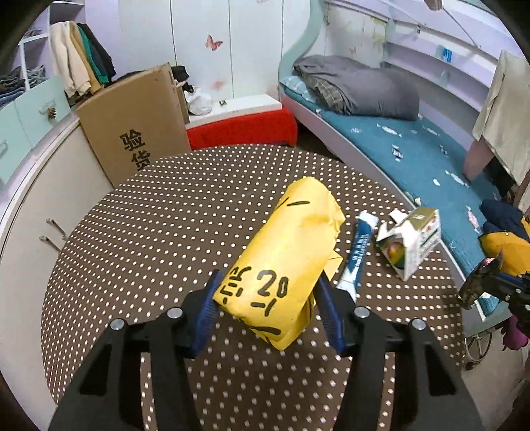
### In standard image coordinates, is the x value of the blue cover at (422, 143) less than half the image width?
no

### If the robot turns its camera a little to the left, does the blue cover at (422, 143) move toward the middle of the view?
no

